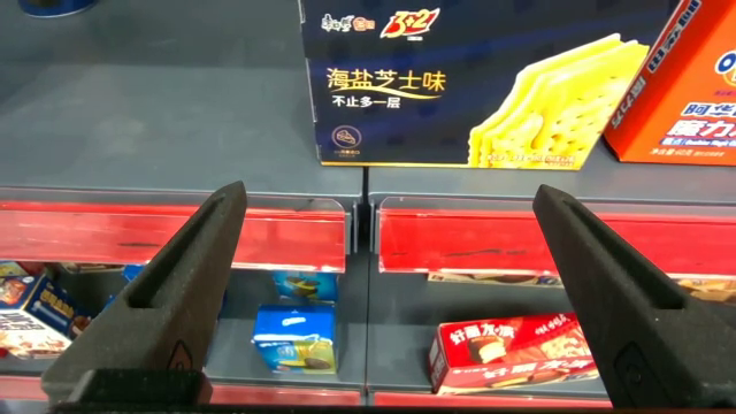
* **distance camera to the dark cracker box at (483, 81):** 7.2 inches.
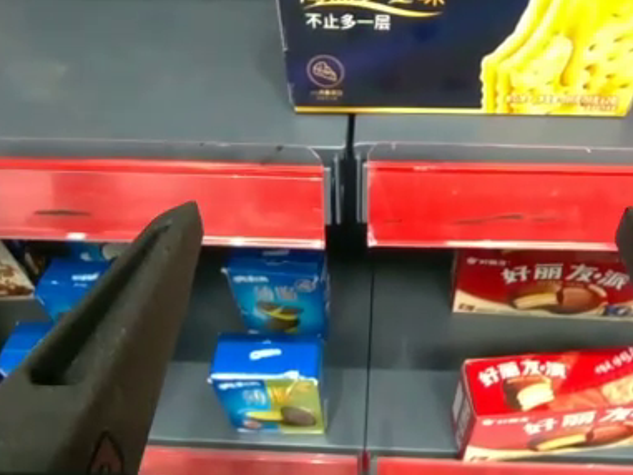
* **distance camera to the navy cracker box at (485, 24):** 8.5 inches.
